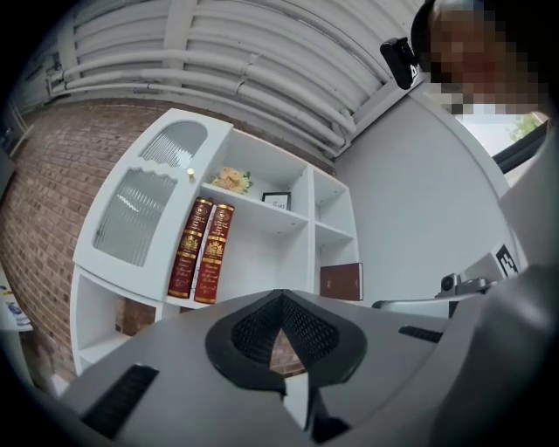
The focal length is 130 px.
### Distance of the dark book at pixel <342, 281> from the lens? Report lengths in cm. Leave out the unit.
54.3

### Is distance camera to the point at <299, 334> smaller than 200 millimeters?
yes

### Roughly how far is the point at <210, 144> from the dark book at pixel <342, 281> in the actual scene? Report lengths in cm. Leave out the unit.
77.1

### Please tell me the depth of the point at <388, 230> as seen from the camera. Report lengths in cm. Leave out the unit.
74.8

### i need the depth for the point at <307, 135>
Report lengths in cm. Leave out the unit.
104.0

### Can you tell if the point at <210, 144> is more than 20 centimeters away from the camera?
yes

